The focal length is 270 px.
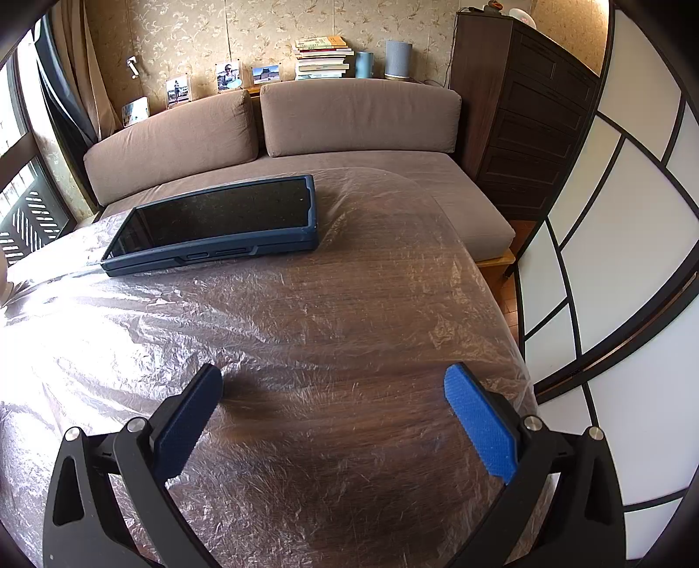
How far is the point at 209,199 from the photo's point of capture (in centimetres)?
16.8

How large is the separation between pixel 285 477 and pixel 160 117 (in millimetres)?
1345

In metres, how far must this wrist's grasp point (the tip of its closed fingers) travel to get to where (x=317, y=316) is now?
0.028

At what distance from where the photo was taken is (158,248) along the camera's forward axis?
140 millimetres

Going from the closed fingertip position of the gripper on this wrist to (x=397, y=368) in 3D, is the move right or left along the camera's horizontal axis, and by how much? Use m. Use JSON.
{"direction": "right", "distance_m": 0.026}

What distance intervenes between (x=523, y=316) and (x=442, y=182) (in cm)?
66.6

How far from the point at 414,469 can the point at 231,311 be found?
0.375ft

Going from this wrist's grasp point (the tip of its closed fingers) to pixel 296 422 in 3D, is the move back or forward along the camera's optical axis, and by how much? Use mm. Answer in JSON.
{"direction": "back", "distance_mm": 28}

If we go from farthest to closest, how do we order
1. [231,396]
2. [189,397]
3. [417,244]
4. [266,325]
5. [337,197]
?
[337,197]
[417,244]
[266,325]
[231,396]
[189,397]

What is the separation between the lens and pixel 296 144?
1050 mm

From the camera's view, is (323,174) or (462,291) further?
(323,174)

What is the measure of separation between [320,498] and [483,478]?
0.070 m

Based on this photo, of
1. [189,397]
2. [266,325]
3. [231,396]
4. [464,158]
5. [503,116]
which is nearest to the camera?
[189,397]

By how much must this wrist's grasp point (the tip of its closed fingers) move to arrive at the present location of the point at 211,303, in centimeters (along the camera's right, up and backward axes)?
(-6.9, 3.2, -0.6)

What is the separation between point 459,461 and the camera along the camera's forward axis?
0.089 metres

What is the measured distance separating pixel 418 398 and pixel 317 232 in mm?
103

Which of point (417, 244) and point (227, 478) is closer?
point (227, 478)

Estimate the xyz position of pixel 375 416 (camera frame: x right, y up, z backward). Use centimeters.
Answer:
(1.6, -5.0, -10.3)

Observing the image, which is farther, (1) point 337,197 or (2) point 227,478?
(1) point 337,197

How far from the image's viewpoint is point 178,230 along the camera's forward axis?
0.491 feet

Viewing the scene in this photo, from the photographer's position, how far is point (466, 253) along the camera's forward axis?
0.158 m

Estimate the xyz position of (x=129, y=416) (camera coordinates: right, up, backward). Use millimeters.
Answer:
(-105, -61, -95)

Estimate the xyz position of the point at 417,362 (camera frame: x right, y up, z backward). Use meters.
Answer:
(0.037, -0.031, -0.117)

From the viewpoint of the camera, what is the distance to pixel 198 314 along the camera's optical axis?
5.16 inches

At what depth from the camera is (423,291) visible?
0.140 meters

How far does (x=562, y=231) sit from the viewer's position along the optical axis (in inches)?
28.20

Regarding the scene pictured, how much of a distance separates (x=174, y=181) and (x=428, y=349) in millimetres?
1341
